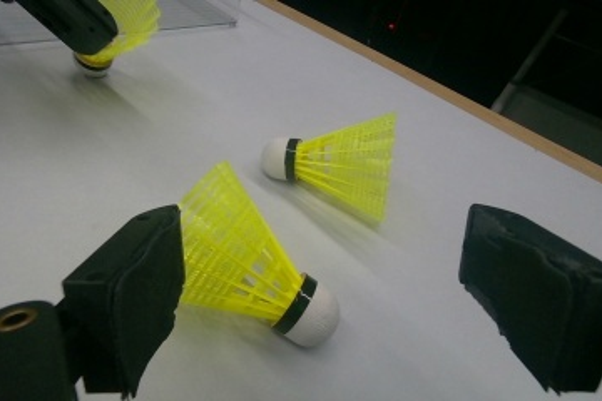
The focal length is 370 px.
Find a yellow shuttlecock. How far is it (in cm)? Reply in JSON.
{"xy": [244, 279], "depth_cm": 14.2}
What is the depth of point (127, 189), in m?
0.203
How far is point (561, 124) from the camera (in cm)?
141.8
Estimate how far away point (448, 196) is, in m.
0.266
